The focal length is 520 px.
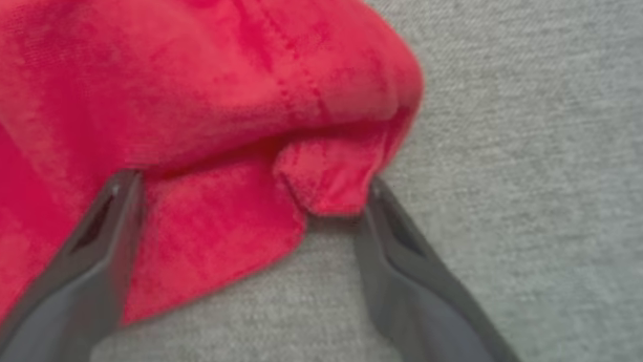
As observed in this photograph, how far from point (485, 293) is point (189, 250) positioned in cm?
5.1

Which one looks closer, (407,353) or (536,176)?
(407,353)

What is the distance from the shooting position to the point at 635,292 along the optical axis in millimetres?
92

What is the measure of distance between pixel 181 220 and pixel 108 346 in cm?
2.6

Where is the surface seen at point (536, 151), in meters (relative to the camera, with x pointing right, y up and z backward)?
(0.039, 0.006, -0.104)

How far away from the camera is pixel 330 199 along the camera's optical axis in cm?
9.7

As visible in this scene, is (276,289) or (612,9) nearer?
(276,289)

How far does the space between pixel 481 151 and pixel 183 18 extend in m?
0.062

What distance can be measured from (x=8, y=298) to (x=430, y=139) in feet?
0.281

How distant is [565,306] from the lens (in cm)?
9.2

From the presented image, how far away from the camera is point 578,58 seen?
113mm

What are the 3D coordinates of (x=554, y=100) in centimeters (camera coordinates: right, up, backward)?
(4.4, 1.6, -10.9)

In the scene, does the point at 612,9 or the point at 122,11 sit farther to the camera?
the point at 612,9

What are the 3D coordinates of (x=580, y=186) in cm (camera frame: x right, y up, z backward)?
(4.5, -0.1, -10.1)

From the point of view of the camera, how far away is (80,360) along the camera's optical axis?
7.2 cm

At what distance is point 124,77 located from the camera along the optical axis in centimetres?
9.3

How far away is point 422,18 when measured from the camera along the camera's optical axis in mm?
119

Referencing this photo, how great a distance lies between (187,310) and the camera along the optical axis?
9.2 centimetres

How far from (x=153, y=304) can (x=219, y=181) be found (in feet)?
0.086

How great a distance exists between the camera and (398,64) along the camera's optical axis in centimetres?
10.0

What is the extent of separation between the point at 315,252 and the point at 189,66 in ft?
0.136
